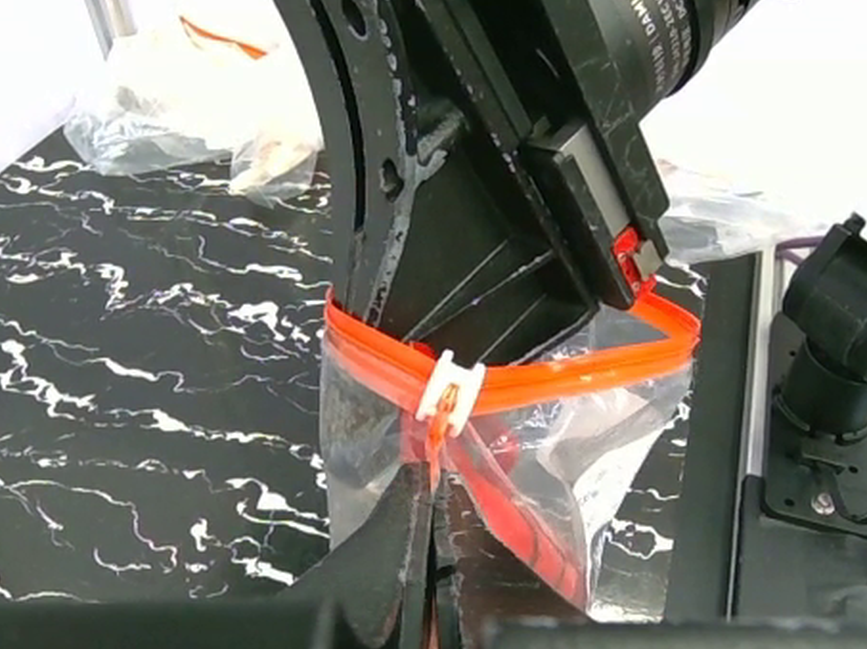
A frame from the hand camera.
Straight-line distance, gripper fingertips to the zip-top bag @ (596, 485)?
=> The zip-top bag @ (596, 485) is 2.3 inches away.
